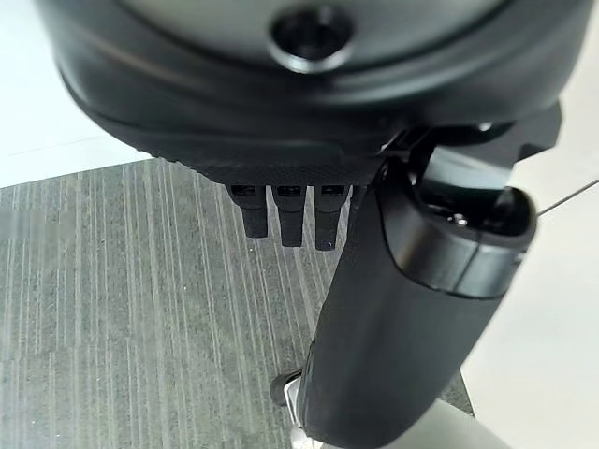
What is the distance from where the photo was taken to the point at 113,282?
1.910 feet

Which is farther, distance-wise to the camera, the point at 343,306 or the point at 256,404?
the point at 256,404

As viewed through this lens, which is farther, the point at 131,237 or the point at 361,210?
the point at 131,237

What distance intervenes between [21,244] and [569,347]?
95.2 centimetres

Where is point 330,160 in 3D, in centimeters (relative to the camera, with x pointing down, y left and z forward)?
(-1.7, -0.4, 6.5)

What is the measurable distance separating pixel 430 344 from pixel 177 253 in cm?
62.4

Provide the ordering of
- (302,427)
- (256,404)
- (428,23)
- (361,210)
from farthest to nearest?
(256,404) → (302,427) → (361,210) → (428,23)

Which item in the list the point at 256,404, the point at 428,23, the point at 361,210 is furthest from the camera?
the point at 256,404

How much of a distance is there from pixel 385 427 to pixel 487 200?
7.0 centimetres

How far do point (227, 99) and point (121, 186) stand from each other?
0.735m

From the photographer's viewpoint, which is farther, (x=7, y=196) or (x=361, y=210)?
(x=7, y=196)

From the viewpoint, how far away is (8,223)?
607 millimetres

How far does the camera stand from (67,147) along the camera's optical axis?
622mm

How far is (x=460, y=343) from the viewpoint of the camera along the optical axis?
0.068 meters

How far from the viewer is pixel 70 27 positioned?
0.043m

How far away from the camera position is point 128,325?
1.835 ft

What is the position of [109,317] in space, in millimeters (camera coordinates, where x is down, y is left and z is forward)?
(160, 403, 562)

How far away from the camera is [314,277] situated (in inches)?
24.16

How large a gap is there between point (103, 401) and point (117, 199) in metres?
0.406

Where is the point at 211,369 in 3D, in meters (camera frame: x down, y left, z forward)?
(0.255, 0.195, 0.544)

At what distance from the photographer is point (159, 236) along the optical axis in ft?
2.016

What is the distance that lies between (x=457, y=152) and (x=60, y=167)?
86.0 centimetres

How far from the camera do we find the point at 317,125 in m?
0.053
